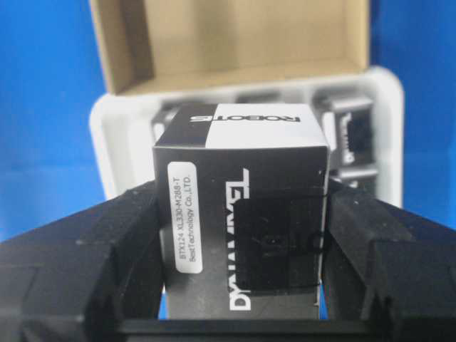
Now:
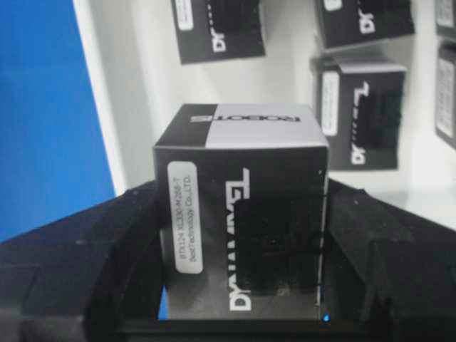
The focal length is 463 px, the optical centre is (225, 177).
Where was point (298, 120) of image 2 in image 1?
moved
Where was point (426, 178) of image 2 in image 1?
hidden
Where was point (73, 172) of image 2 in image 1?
hidden
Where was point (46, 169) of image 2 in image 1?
hidden
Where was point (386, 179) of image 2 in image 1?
hidden
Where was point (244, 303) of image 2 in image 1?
moved
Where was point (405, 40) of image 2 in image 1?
hidden
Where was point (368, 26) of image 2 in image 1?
hidden
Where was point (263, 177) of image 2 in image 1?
moved
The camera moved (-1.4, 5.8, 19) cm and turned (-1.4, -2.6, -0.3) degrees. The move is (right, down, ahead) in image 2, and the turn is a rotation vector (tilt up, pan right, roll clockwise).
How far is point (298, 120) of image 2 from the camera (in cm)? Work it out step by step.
Match in image 1: it moved, so can't triangulate
Estimated depth ≈ 13.7 cm
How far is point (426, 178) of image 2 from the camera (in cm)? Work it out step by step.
Match in image 1: hidden, so can't triangulate
Estimated depth ≈ 32.1 cm
